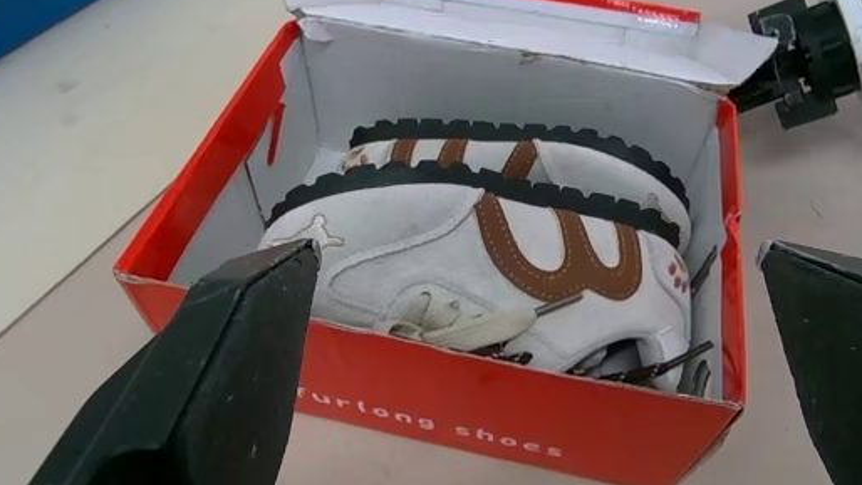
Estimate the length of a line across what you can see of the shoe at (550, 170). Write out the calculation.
Physical size ≈ 13.6 cm
Endpoints: (373, 126), (687, 204)
Size in pixels = sqrt((687 - 373)^2 + (204 - 126)^2) = 324 px
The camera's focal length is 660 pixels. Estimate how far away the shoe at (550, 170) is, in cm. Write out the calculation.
Distance from the camera = focal length * physical size / size in pixels = 660 * 13.6 / 324 = 27.7 cm
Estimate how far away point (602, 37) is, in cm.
30.7
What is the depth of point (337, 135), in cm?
33.3
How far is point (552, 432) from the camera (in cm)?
22.3
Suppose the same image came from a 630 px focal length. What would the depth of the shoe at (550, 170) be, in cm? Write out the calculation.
Distance from the camera = focal length * physical size / size in pixels = 630 * 13.6 / 324 = 26.4 cm
